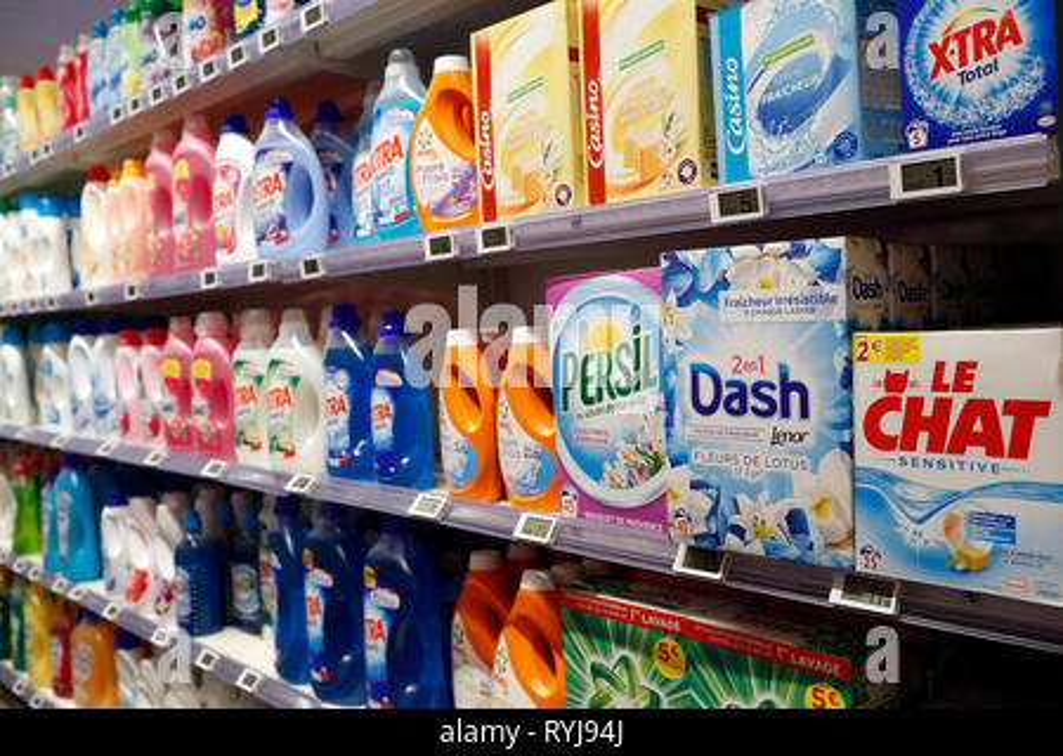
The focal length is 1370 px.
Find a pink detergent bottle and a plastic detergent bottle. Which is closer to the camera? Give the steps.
Pink detergent bottle: at (194, 197), depth: about 244.7 cm
Plastic detergent bottle: at (334, 608), depth: about 216.4 cm
Depths: 216.4 < 244.7
Closer to the camera: plastic detergent bottle
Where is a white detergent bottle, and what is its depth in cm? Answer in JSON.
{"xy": [296, 400], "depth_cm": 218.2}
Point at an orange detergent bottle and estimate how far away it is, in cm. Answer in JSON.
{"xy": [527, 426], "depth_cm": 182.6}
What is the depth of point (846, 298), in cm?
146.6
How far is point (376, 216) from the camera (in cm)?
203.3
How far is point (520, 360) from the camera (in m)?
1.833
